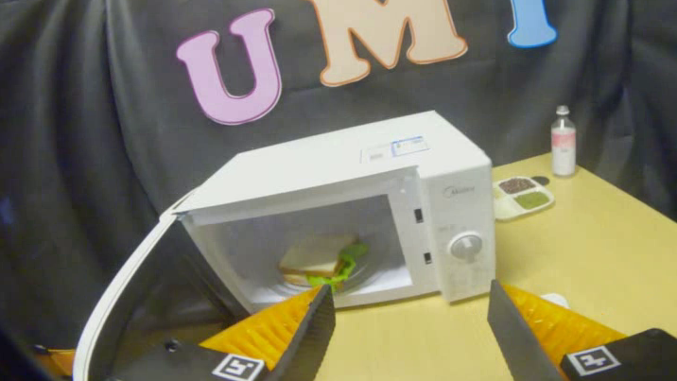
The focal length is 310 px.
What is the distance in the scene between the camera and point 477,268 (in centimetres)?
36.8

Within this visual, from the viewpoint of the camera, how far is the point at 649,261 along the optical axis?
11.02 inches

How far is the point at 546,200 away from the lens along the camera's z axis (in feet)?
1.74

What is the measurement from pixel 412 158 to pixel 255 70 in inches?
21.57

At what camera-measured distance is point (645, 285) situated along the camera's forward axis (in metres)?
0.25

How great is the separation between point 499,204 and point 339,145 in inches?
14.81

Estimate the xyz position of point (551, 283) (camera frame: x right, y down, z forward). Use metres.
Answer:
(0.317, 0.176, 0.364)

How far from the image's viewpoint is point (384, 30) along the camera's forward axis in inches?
23.86

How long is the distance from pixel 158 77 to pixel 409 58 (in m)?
0.73

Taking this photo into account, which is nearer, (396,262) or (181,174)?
(396,262)

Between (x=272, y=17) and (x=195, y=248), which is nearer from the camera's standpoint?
(x=195, y=248)

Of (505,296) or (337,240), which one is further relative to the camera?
(337,240)

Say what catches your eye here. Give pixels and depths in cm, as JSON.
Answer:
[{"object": "microwave oven", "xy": [452, 194], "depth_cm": 32.2}, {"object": "table", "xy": [622, 260], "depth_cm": 31.8}]

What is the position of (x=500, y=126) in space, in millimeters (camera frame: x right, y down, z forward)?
(424, -190, 699)

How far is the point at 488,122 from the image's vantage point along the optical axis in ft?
2.29

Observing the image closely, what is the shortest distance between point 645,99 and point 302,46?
1040 millimetres

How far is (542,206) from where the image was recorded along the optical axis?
52.3 cm

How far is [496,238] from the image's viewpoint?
20.04 inches
